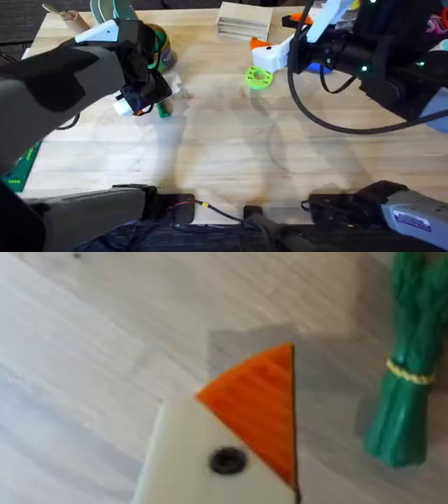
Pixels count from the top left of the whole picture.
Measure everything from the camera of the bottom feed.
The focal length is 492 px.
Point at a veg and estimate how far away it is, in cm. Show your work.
Position in the image: (413, 357)
Edges: (384, 463), (434, 256)
Size in the image = sqrt((434 - 384)^2 + (463 - 256)^2) = 213 px
True size: about 9.1 cm
Depth = focal length * true size / size in the image = 492 * 9.1 / 213 = 21.0 cm
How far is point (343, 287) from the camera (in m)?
0.218
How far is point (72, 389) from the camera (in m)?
0.232
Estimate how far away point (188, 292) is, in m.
0.219
